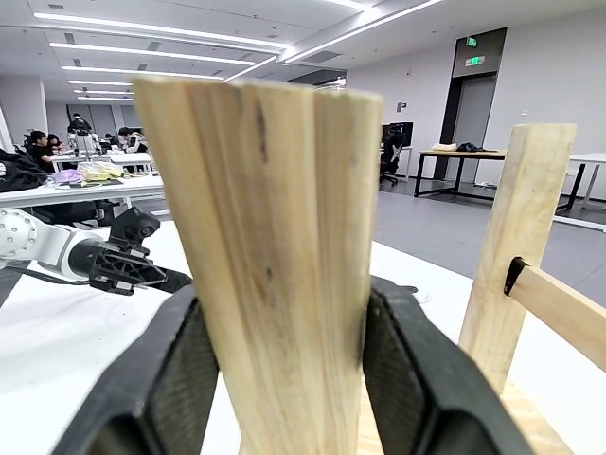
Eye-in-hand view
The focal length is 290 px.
how about the short tilted leg at pixel (275, 246), is it farther than 100 millimetres from the camera
(Y/N)
N.
Let me know whether the spot at (314, 265) is farther from the camera than 40 millimetres. (Y/N)
Y.
distance from camera to the spot at (217, 199)?
About 59 millimetres.
Work out how far the spot at (266, 353) is from the camera's viewpoint.
About 74 millimetres.
